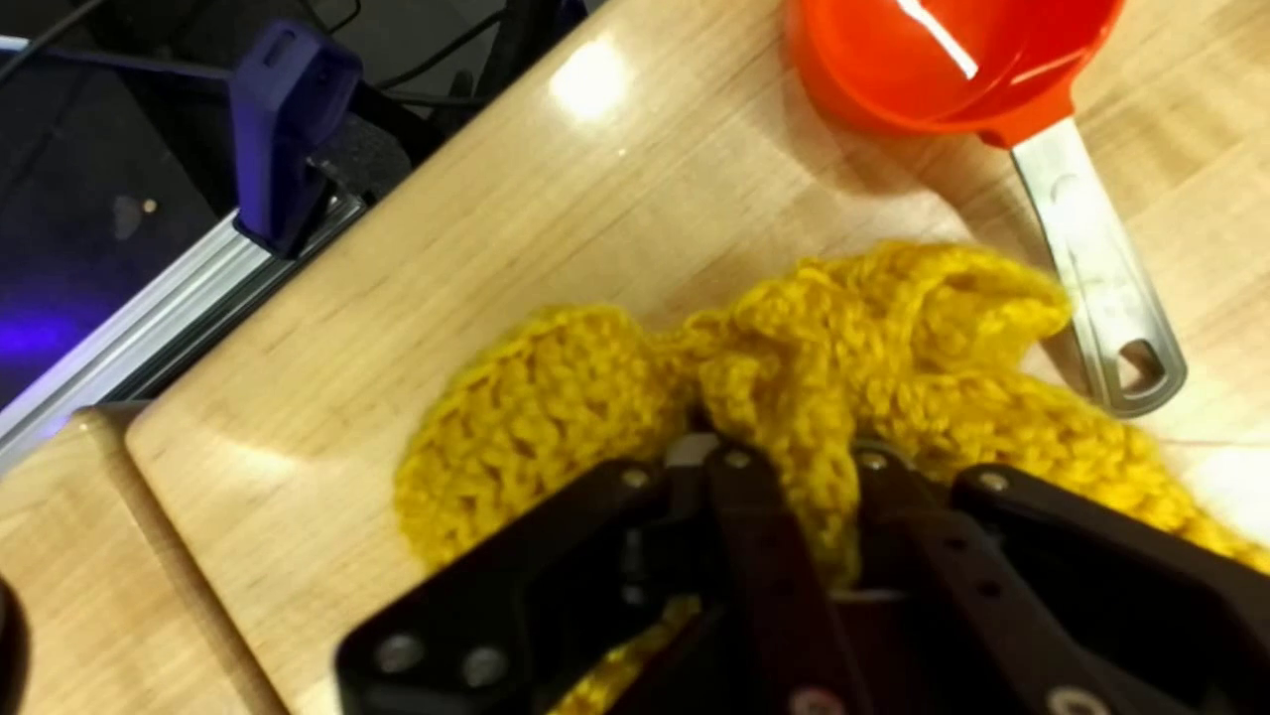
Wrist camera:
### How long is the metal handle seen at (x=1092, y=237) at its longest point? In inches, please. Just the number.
2.7

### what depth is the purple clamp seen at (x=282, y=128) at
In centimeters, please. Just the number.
24.0

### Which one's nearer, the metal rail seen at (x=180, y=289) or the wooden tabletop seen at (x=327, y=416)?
wooden tabletop

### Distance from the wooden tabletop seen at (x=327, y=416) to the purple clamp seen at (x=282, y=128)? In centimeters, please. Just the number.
10.1

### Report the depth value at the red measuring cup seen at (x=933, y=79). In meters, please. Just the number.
0.173

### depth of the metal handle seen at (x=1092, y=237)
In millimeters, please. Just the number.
161

